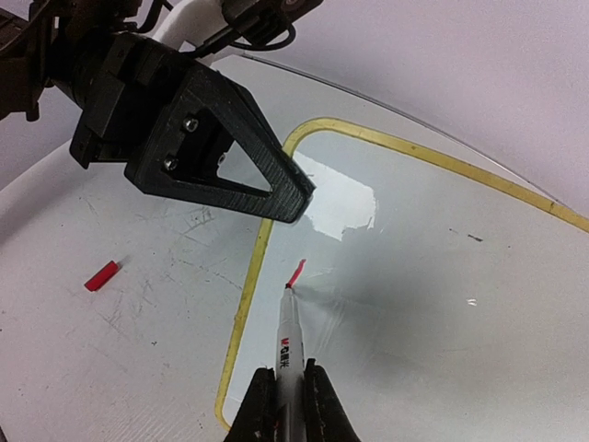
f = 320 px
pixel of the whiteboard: (442, 249)
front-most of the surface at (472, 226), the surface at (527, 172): surface at (472, 226)
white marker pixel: (287, 345)
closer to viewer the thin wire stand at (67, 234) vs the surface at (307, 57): not in the image
